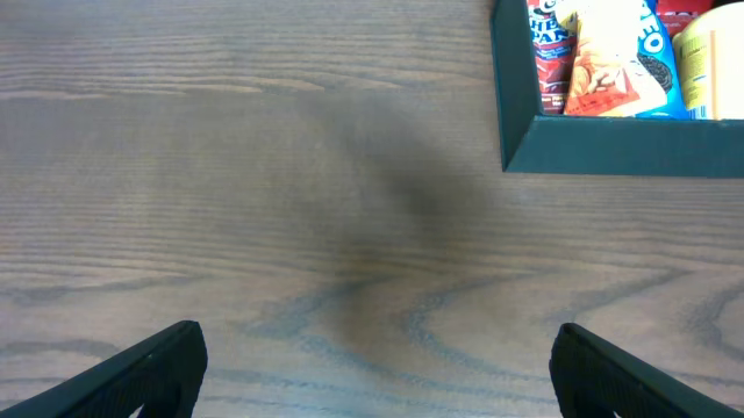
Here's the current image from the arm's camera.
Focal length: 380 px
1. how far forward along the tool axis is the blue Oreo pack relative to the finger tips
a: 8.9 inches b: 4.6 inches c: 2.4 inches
a
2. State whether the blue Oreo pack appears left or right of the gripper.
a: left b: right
b
